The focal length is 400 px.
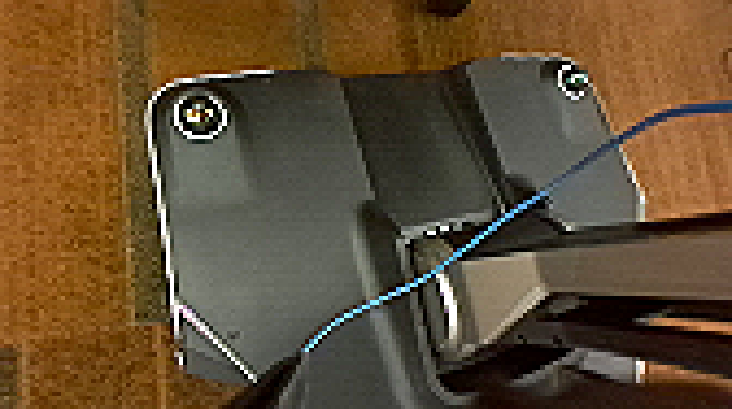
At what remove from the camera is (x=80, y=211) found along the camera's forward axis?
0.640 metres

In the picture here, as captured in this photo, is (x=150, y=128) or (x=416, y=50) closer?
(x=150, y=128)

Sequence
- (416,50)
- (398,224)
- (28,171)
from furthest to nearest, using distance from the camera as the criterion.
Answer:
(416,50), (28,171), (398,224)

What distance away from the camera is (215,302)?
0.386 m

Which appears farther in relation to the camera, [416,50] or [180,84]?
[416,50]

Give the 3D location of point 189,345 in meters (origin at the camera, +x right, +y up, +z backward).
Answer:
(-0.172, -0.138, -0.386)

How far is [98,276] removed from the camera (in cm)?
63.1

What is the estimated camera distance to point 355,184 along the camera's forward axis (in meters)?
0.449

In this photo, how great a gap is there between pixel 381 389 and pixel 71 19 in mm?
763

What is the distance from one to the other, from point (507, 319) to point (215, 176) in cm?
31.6

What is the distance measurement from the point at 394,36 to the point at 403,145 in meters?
0.433

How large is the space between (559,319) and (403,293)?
155 mm

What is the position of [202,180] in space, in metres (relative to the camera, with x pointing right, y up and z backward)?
(-0.169, 0.025, -0.409)

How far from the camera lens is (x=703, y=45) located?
114.6 cm

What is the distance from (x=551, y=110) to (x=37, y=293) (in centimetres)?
82.2

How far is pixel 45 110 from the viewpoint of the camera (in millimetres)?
621

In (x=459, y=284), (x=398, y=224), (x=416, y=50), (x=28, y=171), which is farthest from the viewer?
(x=416, y=50)

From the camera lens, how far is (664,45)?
3.652 ft

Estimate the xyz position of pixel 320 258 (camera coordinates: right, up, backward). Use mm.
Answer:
(-48, -57, -417)

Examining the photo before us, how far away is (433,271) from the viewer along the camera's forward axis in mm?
379

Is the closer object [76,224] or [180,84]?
[180,84]

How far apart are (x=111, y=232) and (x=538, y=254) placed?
643mm

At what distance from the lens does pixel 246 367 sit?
1.245 ft
